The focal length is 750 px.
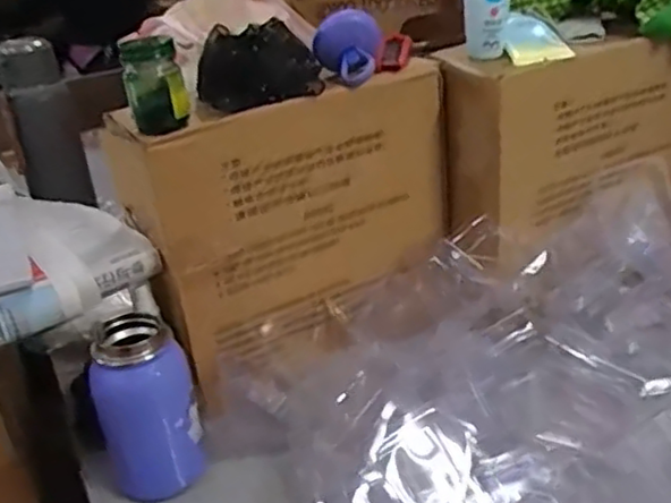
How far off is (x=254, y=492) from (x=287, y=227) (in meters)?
0.225

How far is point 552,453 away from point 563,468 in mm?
14

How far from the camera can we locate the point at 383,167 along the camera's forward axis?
2.291 feet

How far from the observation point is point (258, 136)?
61.5 centimetres

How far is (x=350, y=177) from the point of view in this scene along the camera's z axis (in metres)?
0.687

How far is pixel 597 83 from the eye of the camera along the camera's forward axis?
2.301 feet

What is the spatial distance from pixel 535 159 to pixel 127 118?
14.58 inches

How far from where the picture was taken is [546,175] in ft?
2.335

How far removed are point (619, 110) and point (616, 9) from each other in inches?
4.09

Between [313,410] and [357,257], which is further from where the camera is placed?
[357,257]

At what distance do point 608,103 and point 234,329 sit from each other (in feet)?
1.354

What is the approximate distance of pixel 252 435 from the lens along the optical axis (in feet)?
2.095

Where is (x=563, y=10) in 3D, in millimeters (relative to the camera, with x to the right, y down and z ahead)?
(232, -244, 761)

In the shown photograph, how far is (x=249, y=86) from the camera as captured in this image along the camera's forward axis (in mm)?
606

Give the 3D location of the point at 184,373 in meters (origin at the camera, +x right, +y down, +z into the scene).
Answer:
(-0.119, 0.096, 0.598)

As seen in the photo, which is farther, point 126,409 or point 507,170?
point 507,170

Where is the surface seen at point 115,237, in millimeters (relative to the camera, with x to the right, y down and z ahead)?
(-191, -12, 658)

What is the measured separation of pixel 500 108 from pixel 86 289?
1.240 feet

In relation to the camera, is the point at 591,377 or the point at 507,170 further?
the point at 507,170

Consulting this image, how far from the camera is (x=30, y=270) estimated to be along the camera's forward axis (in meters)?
0.590

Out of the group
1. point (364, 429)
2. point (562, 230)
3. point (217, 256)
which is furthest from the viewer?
point (562, 230)

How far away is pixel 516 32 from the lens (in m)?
0.692

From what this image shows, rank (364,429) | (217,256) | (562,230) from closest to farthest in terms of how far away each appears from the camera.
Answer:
(364,429), (217,256), (562,230)
